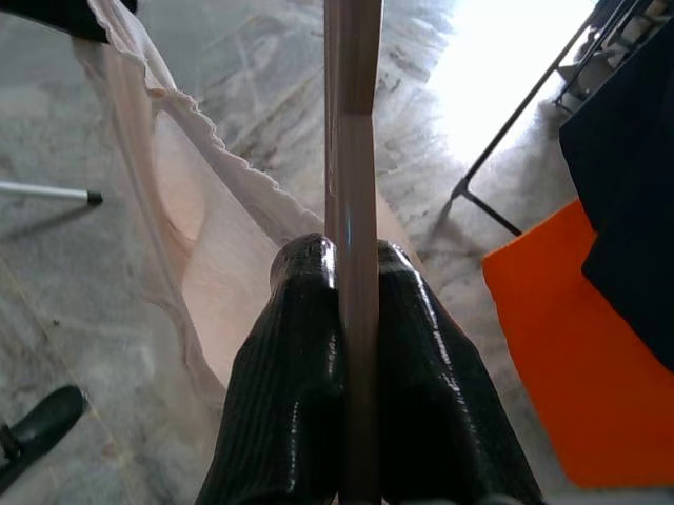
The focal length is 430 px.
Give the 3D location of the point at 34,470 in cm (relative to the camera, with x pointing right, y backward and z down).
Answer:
(-46.9, -67.4, 34.9)

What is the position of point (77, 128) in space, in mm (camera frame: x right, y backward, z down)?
(-608, -1013, -282)

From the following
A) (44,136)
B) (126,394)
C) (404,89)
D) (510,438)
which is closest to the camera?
(510,438)

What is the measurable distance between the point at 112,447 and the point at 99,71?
0.68 m

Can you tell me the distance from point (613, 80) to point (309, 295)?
0.65m

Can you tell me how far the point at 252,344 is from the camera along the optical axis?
0.06 meters

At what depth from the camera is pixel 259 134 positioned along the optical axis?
1.12 metres

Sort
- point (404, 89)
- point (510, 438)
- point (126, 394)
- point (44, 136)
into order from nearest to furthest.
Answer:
point (510, 438) < point (126, 394) < point (44, 136) < point (404, 89)

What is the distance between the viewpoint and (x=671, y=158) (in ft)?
1.51

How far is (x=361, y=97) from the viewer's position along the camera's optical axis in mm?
69

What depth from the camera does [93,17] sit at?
0.23m

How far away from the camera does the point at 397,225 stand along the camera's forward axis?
1046 millimetres

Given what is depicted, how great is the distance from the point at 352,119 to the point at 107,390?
832mm

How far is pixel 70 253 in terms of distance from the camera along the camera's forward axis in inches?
33.97

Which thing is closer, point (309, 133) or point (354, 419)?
point (354, 419)

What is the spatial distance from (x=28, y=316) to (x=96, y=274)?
0.13 metres

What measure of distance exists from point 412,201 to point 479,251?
0.21 m

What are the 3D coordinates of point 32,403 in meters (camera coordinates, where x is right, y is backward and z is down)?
(-0.505, -0.717, 0.260)

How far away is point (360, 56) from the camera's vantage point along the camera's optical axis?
2.59 inches

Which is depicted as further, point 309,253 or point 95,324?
point 95,324

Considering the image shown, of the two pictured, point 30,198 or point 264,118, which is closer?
point 30,198

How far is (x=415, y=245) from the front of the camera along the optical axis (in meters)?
1.02

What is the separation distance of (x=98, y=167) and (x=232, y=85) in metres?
0.43
